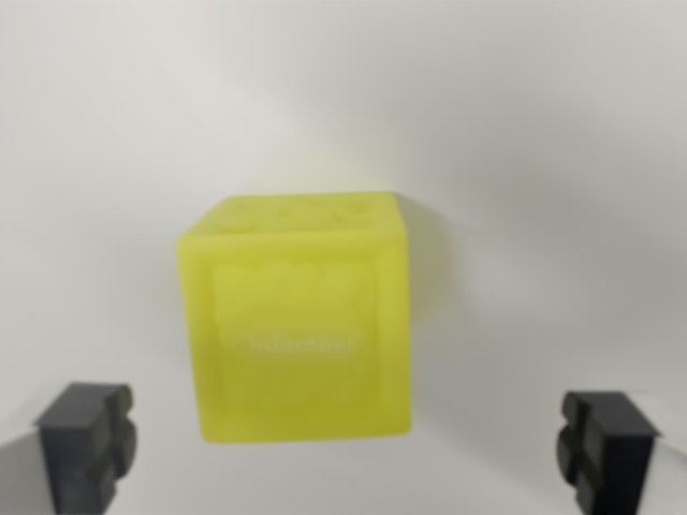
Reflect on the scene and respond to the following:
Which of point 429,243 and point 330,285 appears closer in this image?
point 330,285

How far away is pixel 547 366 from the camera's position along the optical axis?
0.636ft

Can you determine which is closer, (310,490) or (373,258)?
(373,258)

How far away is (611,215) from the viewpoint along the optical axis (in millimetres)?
179

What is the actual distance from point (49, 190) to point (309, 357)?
0.106 metres

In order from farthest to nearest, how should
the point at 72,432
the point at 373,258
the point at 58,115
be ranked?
the point at 58,115, the point at 373,258, the point at 72,432

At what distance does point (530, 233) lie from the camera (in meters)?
0.181

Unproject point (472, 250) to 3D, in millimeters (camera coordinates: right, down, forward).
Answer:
(40, -3, 182)

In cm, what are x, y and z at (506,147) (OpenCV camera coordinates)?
(4.9, -3.6, 17.3)

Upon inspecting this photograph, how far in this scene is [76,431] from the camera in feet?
0.285

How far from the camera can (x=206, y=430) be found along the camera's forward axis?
0.142 m

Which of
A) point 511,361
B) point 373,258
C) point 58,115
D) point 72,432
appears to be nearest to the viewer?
point 72,432

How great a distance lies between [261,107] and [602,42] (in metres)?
0.105

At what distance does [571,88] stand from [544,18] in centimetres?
2.2

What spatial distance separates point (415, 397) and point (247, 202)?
0.093 meters

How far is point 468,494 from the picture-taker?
8.21 inches

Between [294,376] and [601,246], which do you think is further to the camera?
[601,246]

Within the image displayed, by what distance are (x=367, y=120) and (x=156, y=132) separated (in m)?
0.066

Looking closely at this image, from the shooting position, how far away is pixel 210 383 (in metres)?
0.139

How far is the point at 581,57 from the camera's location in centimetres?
16.6

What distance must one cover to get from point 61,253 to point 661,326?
0.673ft

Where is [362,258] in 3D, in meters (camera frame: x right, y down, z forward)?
(0.002, 0.000, 0.131)

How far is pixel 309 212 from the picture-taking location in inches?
5.97
